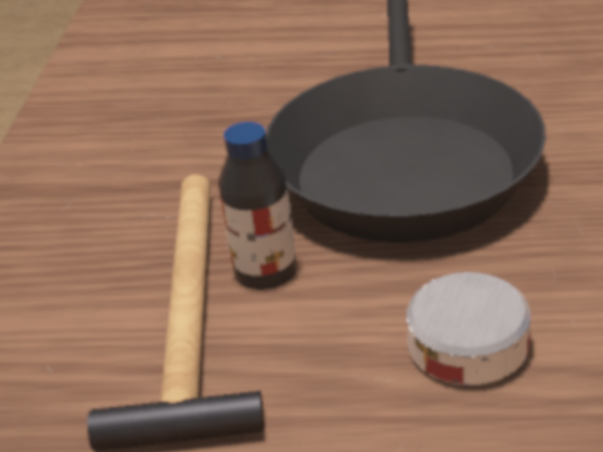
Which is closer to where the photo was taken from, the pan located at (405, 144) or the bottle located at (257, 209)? the bottle
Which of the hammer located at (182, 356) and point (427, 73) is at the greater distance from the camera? point (427, 73)
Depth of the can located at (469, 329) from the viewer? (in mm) 690 mm
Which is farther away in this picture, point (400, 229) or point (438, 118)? point (438, 118)
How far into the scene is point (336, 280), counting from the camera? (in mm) 800 mm
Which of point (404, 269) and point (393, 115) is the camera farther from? point (393, 115)
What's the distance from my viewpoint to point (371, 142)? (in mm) 945 mm
